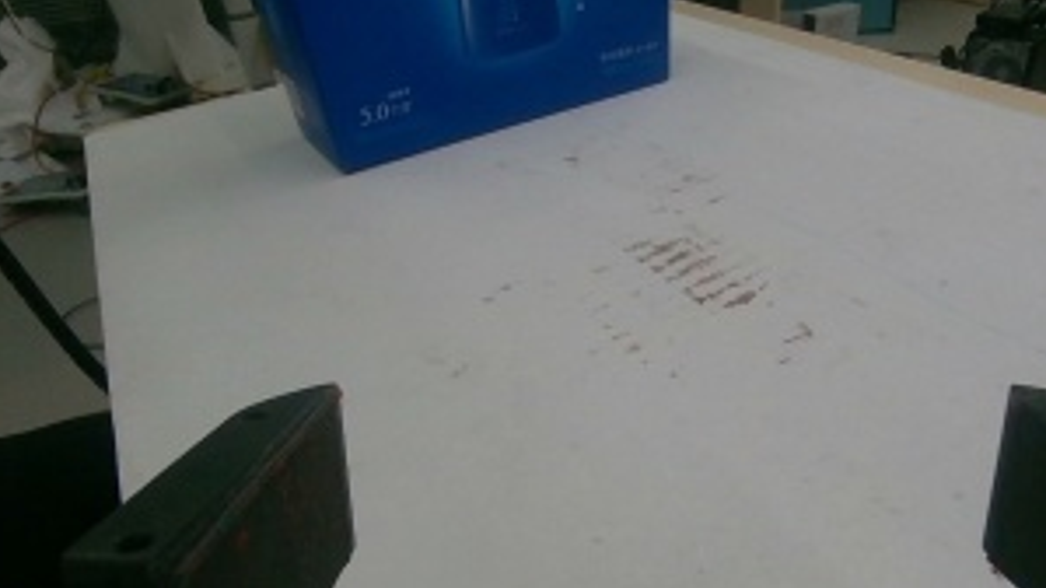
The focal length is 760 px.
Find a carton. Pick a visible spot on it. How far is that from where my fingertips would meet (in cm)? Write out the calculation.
Where the fingertips would meet: pixel (657, 436), depth: about 11.2 cm
Carton: pixel (470, 47), depth: about 54.2 cm
Ahead = object depth - fingertip depth = 54.2 - 11.2 = 43.0 cm
Right of the fingertips: about -9.8 cm
Down from the fingertips: about -24.6 cm
Straight-line distance = sqrt(ahead^2 + right^2 + down^2) = sqrt(43.0^2 + (-9.8)^2 + (-24.6)^2) = 50.5 cm
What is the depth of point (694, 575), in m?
0.25
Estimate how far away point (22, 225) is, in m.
2.63
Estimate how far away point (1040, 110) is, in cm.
50.9
